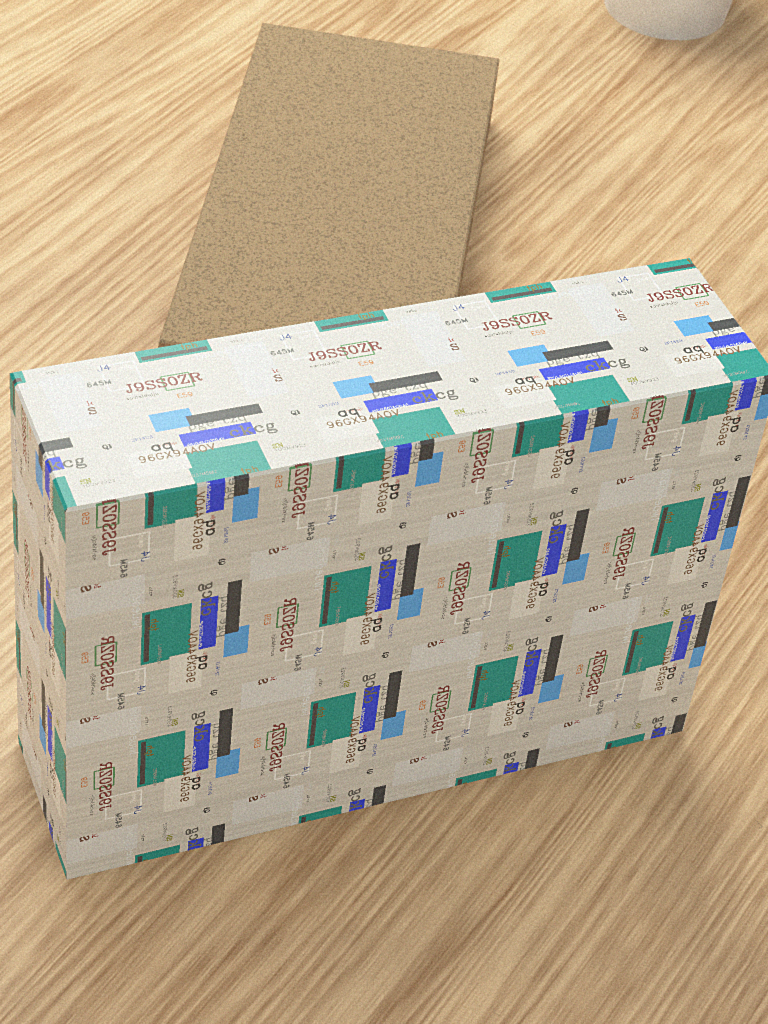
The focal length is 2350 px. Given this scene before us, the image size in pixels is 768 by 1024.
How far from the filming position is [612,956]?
70.5 cm

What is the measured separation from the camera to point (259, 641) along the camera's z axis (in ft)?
2.178

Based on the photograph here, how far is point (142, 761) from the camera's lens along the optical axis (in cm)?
68.1

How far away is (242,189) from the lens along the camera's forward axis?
2.999 feet

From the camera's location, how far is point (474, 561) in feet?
2.213

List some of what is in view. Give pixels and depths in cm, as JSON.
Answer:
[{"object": "box", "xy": [370, 554], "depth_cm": 65.6}]

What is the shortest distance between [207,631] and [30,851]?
110mm

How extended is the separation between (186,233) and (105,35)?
14.8 cm

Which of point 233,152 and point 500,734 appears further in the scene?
point 233,152

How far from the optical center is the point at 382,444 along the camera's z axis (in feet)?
2.069

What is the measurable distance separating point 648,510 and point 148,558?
0.154m

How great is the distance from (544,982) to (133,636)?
16.5 centimetres

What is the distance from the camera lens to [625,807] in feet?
2.453

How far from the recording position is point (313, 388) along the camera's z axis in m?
0.645

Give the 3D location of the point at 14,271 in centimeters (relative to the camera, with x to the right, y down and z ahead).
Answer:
(-14.4, -9.4, 91.7)

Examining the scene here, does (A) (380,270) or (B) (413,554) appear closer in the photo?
(B) (413,554)

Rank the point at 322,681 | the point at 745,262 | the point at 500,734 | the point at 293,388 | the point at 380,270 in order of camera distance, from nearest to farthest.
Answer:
the point at 293,388 → the point at 322,681 → the point at 500,734 → the point at 380,270 → the point at 745,262

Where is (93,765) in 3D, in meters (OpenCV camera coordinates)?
(-0.083, 0.073, 0.674)
